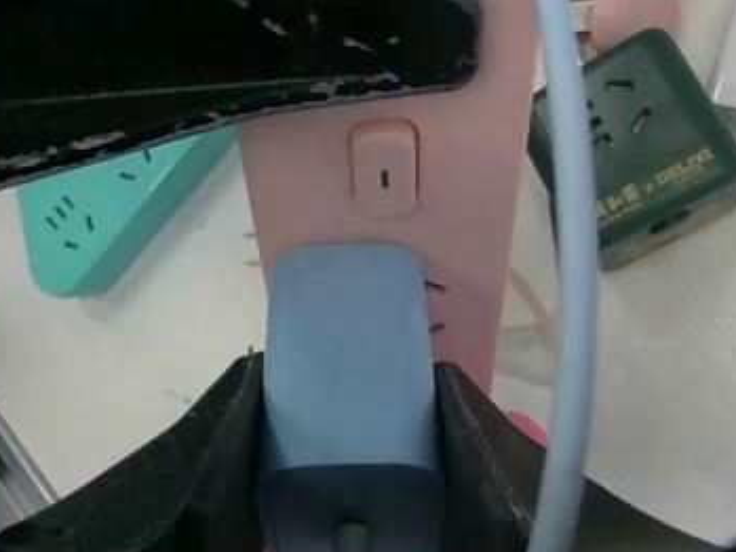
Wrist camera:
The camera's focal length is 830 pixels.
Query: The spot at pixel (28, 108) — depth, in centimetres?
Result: It's roughly 10.2 cm from the lens.
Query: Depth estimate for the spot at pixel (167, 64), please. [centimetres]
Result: The camera is 10.1 cm from the spot at pixel (167, 64).
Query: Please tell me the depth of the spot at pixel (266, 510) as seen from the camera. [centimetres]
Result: Its depth is about 12.8 cm.
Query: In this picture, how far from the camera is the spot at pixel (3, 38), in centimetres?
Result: It's roughly 9.6 cm from the lens.
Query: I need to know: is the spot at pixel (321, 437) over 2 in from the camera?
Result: Yes.
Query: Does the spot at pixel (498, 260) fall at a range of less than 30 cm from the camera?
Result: Yes.
